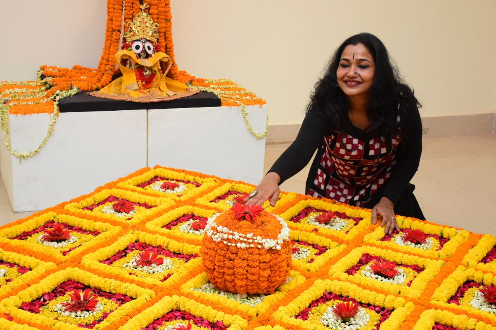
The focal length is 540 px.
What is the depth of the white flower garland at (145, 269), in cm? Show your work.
Edge pixels: (124, 264), (173, 268)
Real span ≈ 17.5 cm
Span in the image = √((173 − 124)² + (268 − 264)²) = 49 px
Depth = focal length × real span / span in the image = 540 × 17.5 / 49 = 192.9 cm
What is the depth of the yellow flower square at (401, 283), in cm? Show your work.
Edge pixels: (337, 261), (431, 280)
Real span ≈ 33.4 cm
Span in the image = √((431 − 337)² + (280 − 261)²) = 96 px
Depth = focal length × real span / span in the image = 540 × 33.4 / 96 = 187.9 cm
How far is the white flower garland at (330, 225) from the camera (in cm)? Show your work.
Edge pixels: (309, 217), (347, 225)
Real span ≈ 16.5 cm
Span in the image = √((347 − 309)² + (225 − 217)²) = 39 px
Depth = focal length × real span / span in the image = 540 × 16.5 / 39 = 228.5 cm
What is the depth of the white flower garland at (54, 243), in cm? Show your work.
Edge pixels: (37, 240), (77, 241)
Real span ≈ 15.4 cm
Span in the image = √((77 − 37)² + (241 − 240)²) = 40 px
Depth = focal length × real span / span in the image = 540 × 15.4 / 40 = 207.9 cm
